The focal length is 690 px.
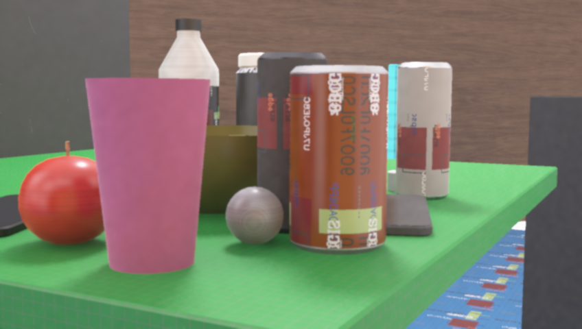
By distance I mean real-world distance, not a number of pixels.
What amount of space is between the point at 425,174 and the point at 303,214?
0.819ft

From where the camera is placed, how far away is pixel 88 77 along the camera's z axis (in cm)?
124.6

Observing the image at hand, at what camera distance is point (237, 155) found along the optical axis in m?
0.55

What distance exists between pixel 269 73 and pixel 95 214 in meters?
0.16

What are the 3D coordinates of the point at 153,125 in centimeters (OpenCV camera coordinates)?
(-7.6, -2.2, 38.4)

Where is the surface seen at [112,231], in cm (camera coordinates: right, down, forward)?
(-10.4, 3.9, 40.2)

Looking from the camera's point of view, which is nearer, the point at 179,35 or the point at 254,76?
the point at 254,76

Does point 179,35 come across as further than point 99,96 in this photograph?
Yes

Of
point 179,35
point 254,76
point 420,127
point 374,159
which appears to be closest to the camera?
point 374,159

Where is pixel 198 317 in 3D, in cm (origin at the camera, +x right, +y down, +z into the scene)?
(-4.4, 7.2, 32.6)

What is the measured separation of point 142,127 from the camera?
0.38 meters

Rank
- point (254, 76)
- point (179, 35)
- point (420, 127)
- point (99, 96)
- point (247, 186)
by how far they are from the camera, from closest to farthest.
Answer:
point (99, 96) → point (247, 186) → point (420, 127) → point (254, 76) → point (179, 35)

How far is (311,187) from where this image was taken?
446 mm

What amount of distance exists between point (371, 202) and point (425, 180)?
235mm

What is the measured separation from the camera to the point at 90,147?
4.133 ft

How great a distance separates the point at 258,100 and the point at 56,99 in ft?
2.52

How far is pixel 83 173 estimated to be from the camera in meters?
0.46

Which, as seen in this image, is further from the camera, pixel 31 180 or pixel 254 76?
pixel 254 76

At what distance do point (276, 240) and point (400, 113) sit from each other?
0.803 feet

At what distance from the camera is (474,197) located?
2.294ft

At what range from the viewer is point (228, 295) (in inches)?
14.13

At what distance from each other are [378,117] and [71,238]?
21.8 cm

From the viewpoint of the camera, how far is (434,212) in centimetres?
61.0
